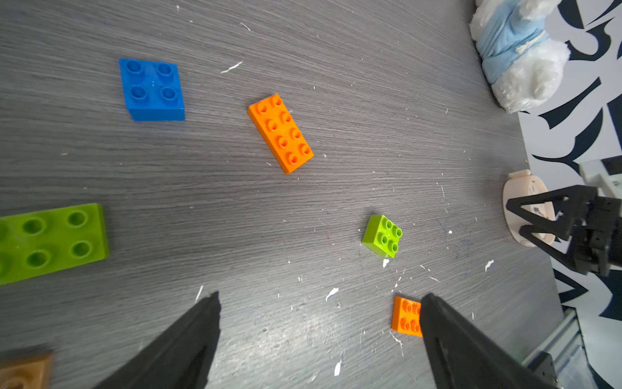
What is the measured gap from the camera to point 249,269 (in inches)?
6.78

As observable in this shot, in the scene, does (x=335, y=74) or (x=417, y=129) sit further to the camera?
(x=417, y=129)

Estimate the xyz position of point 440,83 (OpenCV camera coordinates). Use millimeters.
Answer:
(217, -170, 379)

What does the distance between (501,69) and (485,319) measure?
44.5 centimetres

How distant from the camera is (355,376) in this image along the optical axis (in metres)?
0.202

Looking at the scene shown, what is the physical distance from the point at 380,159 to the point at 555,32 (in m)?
0.638

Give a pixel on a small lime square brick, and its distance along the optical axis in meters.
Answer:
[383, 236], 0.219 meters

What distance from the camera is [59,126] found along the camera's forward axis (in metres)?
0.132

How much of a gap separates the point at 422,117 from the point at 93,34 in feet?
1.191

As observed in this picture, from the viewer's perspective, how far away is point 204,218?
16.3 cm

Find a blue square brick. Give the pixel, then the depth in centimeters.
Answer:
(152, 89), 14.2 centimeters

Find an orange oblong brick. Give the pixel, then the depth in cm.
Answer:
[280,133], 19.5 cm

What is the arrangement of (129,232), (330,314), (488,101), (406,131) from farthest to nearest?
1. (488,101)
2. (406,131)
3. (330,314)
4. (129,232)

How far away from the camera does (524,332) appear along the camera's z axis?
1.236 ft

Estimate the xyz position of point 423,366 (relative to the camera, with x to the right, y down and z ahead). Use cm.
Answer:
(12.1, 19.0, 24.6)

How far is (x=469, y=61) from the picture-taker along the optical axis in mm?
457

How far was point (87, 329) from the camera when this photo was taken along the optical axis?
12.4cm

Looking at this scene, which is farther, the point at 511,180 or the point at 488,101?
the point at 488,101

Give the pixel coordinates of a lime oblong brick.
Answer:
(50, 242)

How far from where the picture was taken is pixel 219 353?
6.02 inches

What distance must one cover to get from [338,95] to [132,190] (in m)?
0.210
